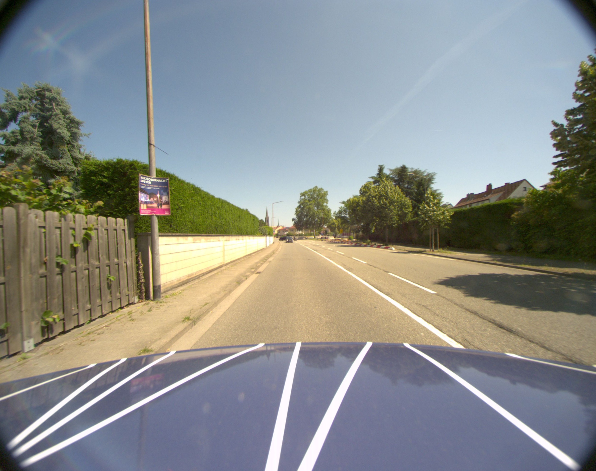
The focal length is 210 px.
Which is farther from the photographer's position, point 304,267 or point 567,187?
point 567,187

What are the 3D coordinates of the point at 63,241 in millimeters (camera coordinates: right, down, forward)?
(-3663, 60, 3256)

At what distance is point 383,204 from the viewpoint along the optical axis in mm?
26506

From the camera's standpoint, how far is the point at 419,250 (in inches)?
672

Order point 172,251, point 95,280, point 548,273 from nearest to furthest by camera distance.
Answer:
point 95,280 → point 172,251 → point 548,273

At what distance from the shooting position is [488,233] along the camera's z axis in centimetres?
1567

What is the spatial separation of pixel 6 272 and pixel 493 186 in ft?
218

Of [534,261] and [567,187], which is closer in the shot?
[534,261]

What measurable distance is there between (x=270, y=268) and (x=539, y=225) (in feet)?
51.2

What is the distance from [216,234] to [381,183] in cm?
2462

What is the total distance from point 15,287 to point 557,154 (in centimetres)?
1249

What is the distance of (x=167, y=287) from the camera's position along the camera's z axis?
5.60m

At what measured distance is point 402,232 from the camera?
3206 cm

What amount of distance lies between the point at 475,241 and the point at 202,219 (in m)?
20.2

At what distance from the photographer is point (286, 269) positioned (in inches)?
417

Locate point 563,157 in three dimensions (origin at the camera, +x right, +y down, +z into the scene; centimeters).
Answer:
(811, -247, 642)

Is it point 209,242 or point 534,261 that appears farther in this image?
point 534,261

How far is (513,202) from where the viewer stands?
14127 mm

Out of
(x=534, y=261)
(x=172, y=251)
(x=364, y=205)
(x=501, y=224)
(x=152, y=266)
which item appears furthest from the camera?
(x=364, y=205)

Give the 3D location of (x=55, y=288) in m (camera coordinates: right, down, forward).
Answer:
(-3.71, 0.76, 3.19)

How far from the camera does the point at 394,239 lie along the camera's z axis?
118ft

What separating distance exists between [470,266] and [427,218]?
8.58 m

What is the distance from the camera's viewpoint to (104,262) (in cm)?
397
